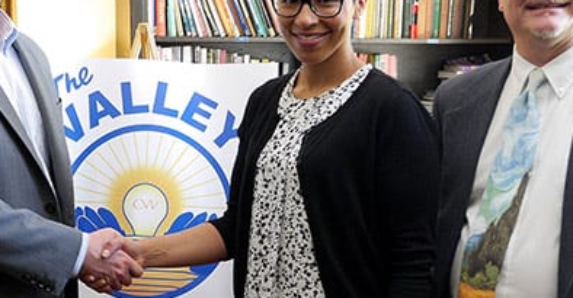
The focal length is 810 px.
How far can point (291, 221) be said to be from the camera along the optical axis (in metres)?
1.35

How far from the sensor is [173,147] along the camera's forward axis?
7.20 feet

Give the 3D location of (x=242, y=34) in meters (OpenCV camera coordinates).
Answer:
(-0.19, -0.48, 3.39)

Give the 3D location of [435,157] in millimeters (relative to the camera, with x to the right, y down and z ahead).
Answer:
(236, 15, 1354)

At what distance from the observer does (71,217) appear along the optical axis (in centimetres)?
159

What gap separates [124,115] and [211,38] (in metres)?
1.20

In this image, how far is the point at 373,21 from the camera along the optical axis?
142 inches

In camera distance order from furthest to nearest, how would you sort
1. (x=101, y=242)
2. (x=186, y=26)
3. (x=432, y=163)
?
(x=186, y=26) → (x=101, y=242) → (x=432, y=163)

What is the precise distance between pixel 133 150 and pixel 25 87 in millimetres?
634

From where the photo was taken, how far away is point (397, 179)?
51.7 inches

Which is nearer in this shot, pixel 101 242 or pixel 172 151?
pixel 101 242

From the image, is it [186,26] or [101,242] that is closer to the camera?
[101,242]

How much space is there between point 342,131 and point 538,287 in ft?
1.34

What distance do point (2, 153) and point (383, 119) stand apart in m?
0.67

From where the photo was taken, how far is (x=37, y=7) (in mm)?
3221

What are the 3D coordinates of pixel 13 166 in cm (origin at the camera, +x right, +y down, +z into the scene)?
(-49, 3, 142)

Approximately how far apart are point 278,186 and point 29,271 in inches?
18.1

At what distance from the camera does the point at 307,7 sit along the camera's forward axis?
1.35m

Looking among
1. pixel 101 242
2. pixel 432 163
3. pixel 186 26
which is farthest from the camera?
pixel 186 26

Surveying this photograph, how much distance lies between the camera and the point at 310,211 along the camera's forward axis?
1324 millimetres

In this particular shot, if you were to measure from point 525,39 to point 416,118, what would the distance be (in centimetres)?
27

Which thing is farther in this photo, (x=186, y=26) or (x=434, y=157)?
(x=186, y=26)

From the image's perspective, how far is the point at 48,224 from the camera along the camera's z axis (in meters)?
1.42
